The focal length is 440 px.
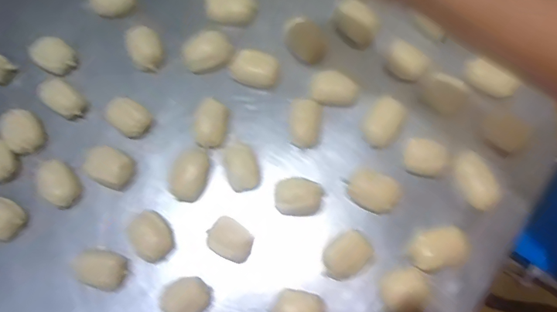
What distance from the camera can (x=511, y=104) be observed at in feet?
1.83

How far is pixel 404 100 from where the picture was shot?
1.928ft

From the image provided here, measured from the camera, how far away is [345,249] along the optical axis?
519 mm

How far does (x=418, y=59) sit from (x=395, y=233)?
8.92 inches

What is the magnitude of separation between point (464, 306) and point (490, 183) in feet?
0.49

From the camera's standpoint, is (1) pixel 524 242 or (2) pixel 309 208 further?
(1) pixel 524 242

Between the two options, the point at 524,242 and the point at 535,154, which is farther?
the point at 524,242

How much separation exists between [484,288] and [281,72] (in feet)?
1.24

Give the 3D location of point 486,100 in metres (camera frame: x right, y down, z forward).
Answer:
(0.265, -0.070, 0.564)

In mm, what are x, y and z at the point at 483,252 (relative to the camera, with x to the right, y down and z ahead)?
(246, 117, 533)

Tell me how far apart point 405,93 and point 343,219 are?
186 millimetres

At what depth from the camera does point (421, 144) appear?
1.806 feet

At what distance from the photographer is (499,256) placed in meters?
0.54

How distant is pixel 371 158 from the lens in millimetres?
567

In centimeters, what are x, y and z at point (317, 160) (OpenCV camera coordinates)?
(5.0, 0.5, 56.7)

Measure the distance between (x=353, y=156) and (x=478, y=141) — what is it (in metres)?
0.16

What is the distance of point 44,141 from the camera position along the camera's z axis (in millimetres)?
583

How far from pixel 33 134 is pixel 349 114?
409 mm

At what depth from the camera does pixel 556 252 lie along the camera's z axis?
611mm

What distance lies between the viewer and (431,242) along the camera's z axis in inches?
20.68

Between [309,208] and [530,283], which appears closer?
[309,208]
